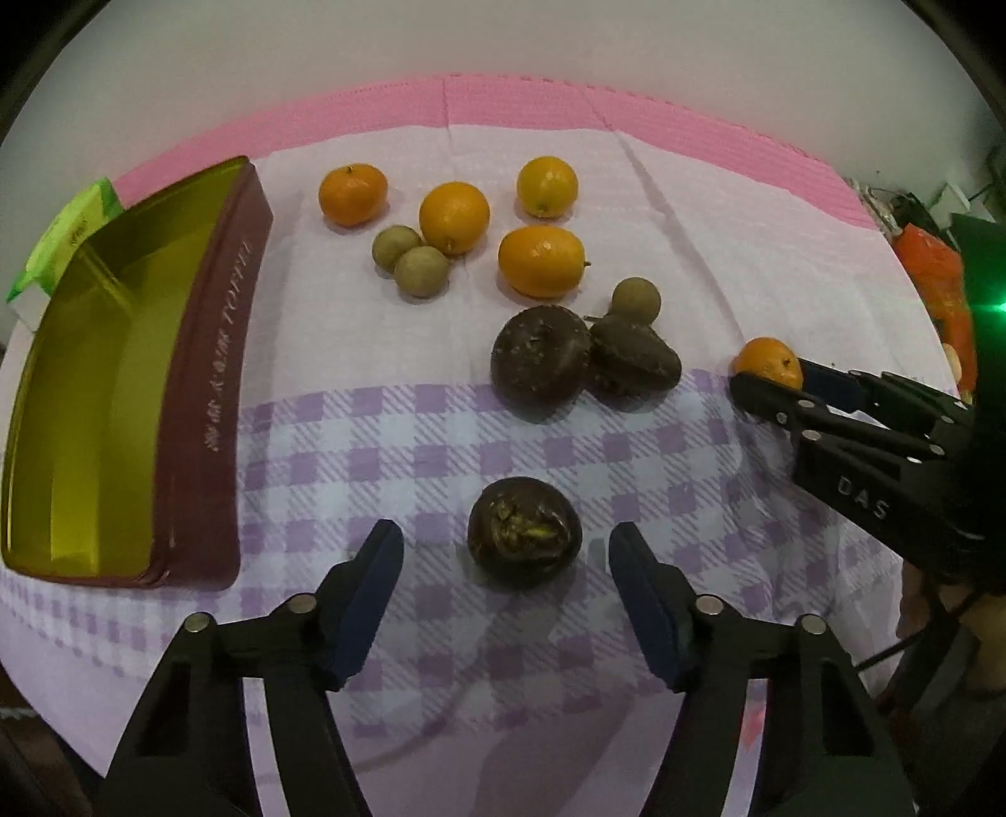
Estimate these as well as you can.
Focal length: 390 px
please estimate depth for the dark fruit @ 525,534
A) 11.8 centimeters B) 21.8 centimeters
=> A)
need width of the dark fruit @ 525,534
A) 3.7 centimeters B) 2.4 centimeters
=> A)
